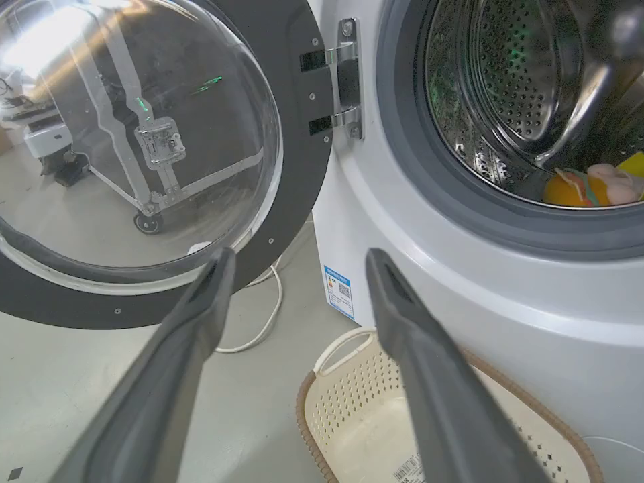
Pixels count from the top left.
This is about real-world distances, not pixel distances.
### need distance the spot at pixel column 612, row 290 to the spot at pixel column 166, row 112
467 mm

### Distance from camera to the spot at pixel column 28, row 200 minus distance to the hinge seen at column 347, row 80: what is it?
-119 mm

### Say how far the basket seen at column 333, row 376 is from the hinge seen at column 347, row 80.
403 mm

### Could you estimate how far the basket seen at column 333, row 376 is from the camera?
483 mm

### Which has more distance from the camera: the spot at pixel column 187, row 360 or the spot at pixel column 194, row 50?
The spot at pixel column 194, row 50

